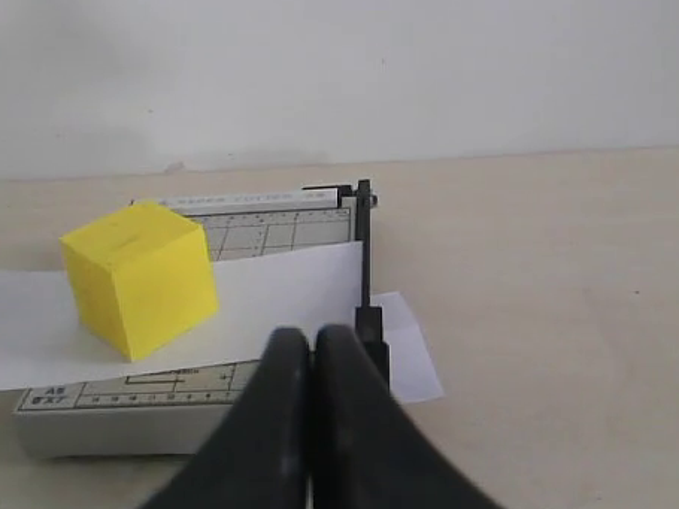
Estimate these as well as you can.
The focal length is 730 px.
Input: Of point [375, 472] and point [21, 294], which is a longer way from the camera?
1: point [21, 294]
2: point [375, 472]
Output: 1
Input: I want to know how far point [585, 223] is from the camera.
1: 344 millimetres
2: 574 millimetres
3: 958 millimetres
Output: 2
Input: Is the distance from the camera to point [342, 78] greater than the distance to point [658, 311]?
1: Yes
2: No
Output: 1
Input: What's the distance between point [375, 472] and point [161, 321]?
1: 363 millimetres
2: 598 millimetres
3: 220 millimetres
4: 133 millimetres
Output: 1
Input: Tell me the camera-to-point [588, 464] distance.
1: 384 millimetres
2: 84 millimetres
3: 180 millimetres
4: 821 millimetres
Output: 1
